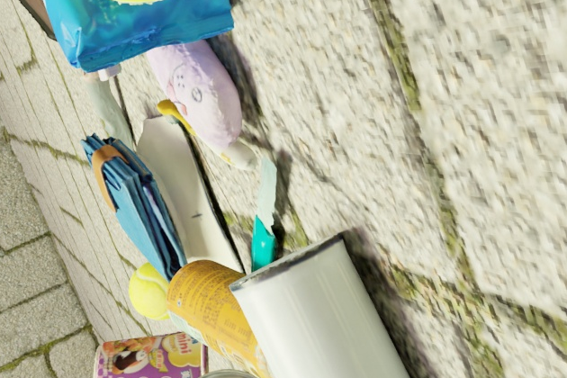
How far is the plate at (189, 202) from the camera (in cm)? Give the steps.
Edges: (154, 116), (225, 266)
Real span parallel to the image plane ≈ 14.6 cm
Span in pixels = sqrt((225 - 154)^2 + (266 - 116)^2) = 166 px
Focal length ≈ 830 px
Depth = focal length * real span / span in pixels = 830 * 14.6 / 166 = 73.0 cm
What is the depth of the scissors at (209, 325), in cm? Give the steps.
Edges: (230, 270), (230, 361)
Real span parallel to the image plane ≈ 8.1 cm
Span in pixels = 361 - 270 = 91 px
Depth = focal length * real span / span in pixels = 830 * 8.1 / 91 = 73.9 cm
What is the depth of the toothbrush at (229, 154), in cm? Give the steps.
Edges: (157, 107), (256, 165)
Real span parallel to the image plane ≈ 8.0 cm
Span in pixels = sqrt((256 - 157)^2 + (165 - 107)^2) = 115 px
Depth = focal length * real span / span in pixels = 830 * 8.0 / 115 = 57.7 cm
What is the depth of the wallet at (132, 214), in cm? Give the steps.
Edges: (95, 134), (168, 280)
Real span parallel to the image plane ≈ 13.8 cm
Span in pixels = sqrt((168 - 95)^2 + (280 - 134)^2) = 163 px
Depth = focal length * real span / span in pixels = 830 * 13.8 / 163 = 70.3 cm
